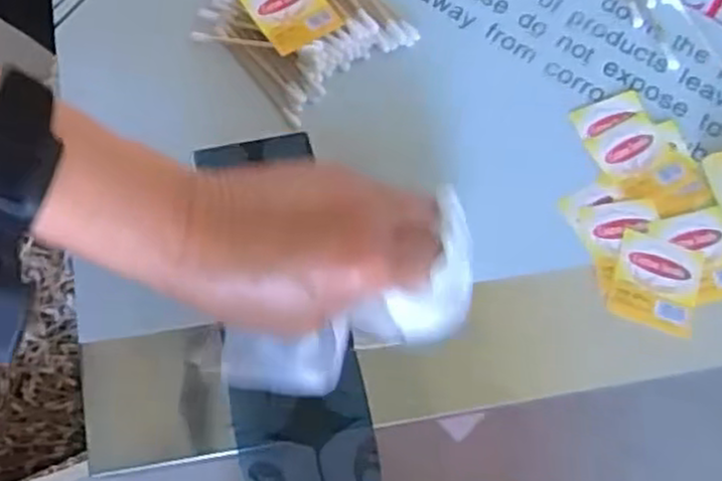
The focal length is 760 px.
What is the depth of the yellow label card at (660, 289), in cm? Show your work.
Endpoints: (613, 267), (700, 294)
Actual size ≈ 4.4 cm
Apparent size = sqrt((700 - 613)^2 + (294 - 267)^2) = 91 px
Distance from the camera = focal length * actual size / apparent size = 760 * 4.4 / 91 = 36.7 cm
